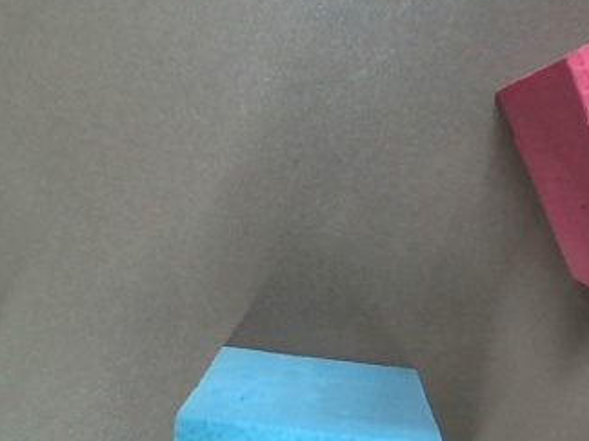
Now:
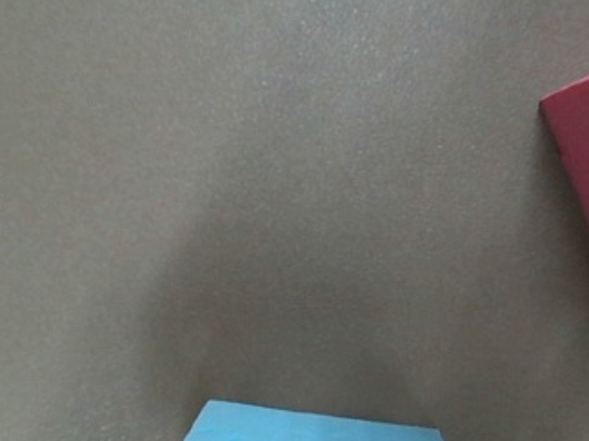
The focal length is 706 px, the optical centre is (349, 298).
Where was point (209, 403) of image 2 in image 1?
[224, 349]
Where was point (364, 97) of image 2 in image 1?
[349, 90]
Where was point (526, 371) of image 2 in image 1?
[488, 318]
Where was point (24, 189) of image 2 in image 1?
[65, 170]
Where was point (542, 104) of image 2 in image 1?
[498, 95]
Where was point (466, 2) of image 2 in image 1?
[433, 10]
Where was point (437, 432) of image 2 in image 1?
[414, 371]
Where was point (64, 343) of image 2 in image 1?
[100, 300]
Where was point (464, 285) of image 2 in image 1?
[435, 247]
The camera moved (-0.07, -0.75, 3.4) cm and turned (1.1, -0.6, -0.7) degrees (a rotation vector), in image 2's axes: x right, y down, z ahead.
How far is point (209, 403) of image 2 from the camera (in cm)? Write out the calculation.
Match in image 1: (224, 349)
Lens distortion: small
Corrected for the turn = (224, 349) rotated by (-1.1, 0.6, 0.7) degrees = (231, 361)
Shift in y = 361 − 403 = -42 px
Pixels from centre = 361 − 298 = 63 px
Depth = (focal length × move down − pixels from centre × move ahead) ÷ shift = (706 × (-0.75) − 63 × 3.4) ÷ (-42) = (-529.5 − 214.2) ÷ (-42) = -743.7 ÷ (-42) = 17.7 cm
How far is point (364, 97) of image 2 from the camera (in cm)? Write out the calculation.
Match in image 1: (349, 90)
Lens distortion: small
Corrected for the turn = (349, 90) rotated by (-1.1, 0.6, 0.7) degrees = (359, 105)
Shift in y = 105 − 97 = 8 px, too small to triangulate
Depth by eye ≈ 16.5 cm
